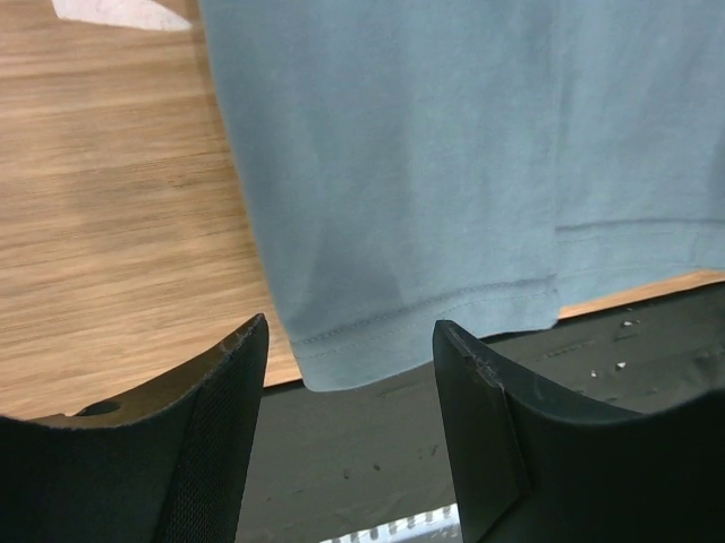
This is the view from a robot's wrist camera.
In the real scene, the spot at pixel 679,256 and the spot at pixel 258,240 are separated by 20 centimeters, point to point.
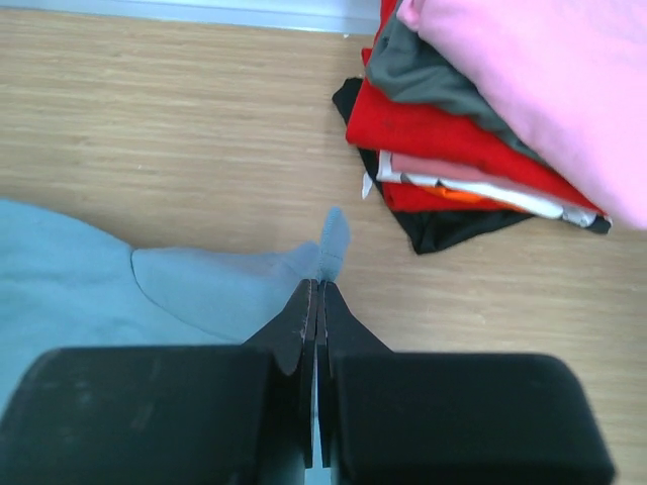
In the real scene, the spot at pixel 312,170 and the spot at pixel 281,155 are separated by 4 centimeters, point to point.
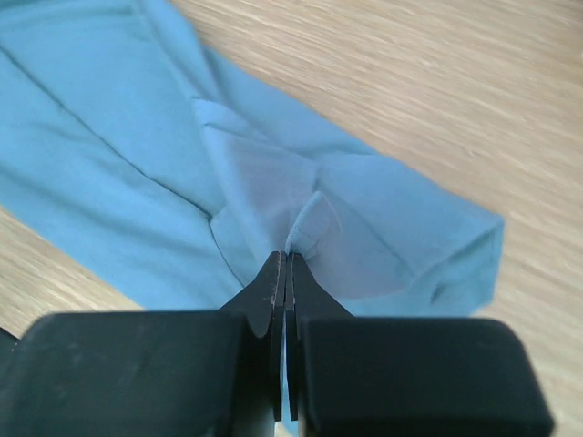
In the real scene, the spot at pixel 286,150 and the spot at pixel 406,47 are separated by 16 centimeters, point to point.
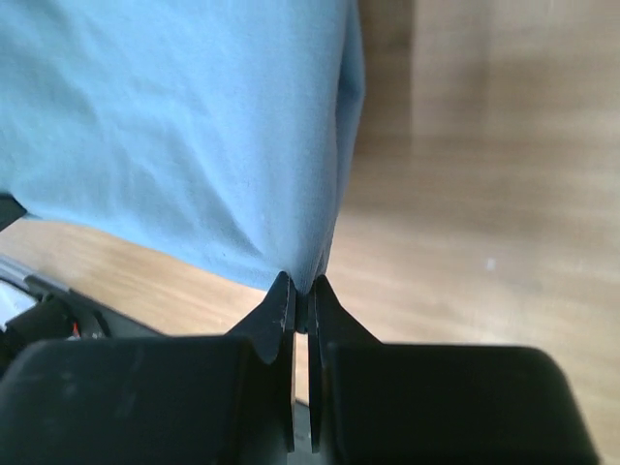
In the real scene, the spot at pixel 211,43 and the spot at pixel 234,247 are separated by 9 centimeters, point to point.
